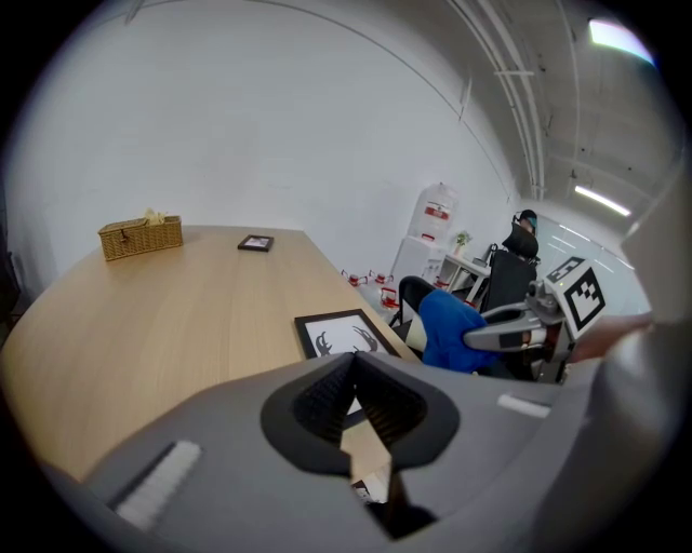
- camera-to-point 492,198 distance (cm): 190
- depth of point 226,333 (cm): 23
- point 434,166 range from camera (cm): 115
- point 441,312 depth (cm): 21
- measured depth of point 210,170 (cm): 56
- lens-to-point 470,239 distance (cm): 163
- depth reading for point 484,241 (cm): 235
